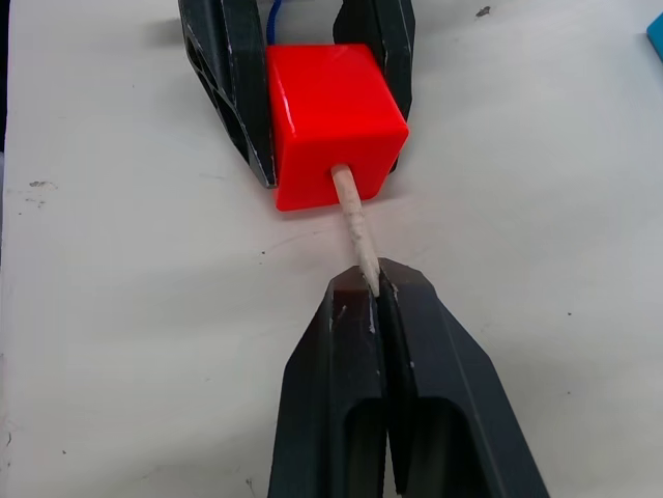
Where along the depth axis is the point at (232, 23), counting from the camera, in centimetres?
9.3 cm

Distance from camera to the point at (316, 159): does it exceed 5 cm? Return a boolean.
true

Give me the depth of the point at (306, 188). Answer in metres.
0.106 m

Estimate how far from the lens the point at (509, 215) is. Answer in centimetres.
11.7 cm

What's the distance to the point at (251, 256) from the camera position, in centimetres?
10.7 cm

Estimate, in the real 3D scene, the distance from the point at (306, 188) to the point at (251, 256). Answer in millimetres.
23 mm

